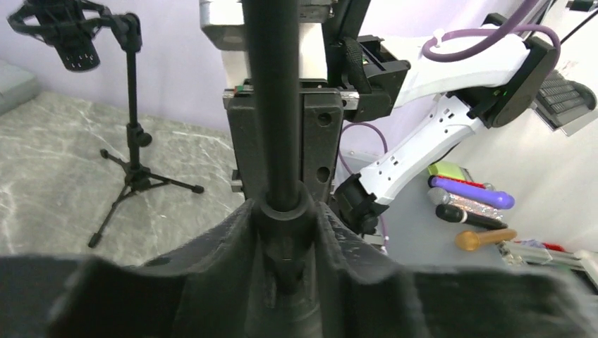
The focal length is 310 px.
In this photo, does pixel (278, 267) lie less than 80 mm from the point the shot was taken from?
no
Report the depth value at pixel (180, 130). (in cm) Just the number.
67.6
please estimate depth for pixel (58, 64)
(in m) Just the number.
0.619
